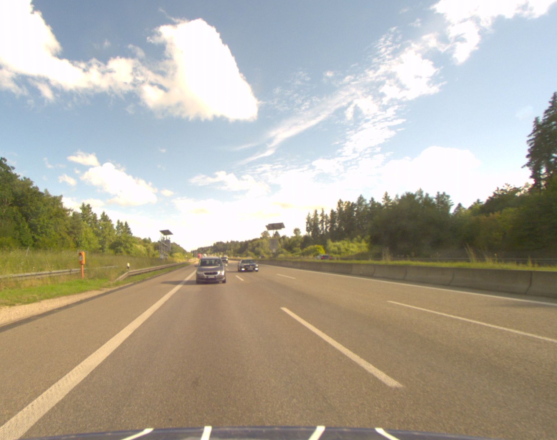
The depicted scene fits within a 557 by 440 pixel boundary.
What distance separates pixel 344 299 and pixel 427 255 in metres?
49.0

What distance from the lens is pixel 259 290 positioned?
15.7 meters

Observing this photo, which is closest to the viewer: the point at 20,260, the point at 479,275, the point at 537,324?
the point at 537,324

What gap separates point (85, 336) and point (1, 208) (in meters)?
67.7

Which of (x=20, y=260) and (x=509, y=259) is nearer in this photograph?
(x=20, y=260)

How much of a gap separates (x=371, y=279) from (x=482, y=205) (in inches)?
2663

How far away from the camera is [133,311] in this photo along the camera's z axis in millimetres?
9652

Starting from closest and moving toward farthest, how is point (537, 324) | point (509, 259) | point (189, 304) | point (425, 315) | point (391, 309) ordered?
1. point (537, 324)
2. point (425, 315)
3. point (391, 309)
4. point (189, 304)
5. point (509, 259)

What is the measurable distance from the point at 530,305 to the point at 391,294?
395 centimetres

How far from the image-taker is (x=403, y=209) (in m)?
63.5

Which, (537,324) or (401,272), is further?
(401,272)

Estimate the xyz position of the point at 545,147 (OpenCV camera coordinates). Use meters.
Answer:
(56.53, -14.96, 90.51)

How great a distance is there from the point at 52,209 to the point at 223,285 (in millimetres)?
71017

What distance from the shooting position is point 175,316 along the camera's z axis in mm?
8955

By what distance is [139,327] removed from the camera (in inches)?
294

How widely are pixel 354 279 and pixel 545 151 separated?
8771cm

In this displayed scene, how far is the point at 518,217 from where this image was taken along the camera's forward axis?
1639 inches

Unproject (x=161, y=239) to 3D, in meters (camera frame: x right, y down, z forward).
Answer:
(-19.74, 3.16, 52.75)

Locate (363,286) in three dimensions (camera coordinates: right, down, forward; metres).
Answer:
(3.94, 3.32, 17.38)

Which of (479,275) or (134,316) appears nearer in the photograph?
(134,316)

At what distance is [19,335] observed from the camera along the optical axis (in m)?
6.30

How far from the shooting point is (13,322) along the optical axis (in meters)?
7.74

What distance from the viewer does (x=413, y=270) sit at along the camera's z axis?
19.1 meters
